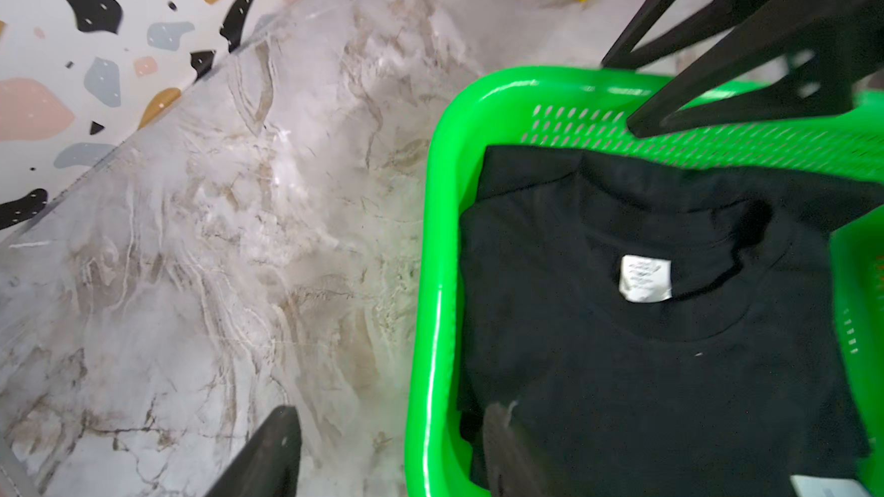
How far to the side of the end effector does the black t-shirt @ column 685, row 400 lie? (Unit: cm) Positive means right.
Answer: 18.5
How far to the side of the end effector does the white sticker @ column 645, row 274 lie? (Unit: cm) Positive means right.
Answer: 17.5
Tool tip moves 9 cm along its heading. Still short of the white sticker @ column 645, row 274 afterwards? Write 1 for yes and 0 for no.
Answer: 1
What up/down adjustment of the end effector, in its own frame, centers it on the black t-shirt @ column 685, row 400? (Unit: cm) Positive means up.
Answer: -10.1
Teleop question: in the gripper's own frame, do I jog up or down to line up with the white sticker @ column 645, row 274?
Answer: down
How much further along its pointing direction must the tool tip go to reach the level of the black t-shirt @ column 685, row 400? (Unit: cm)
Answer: 8.3
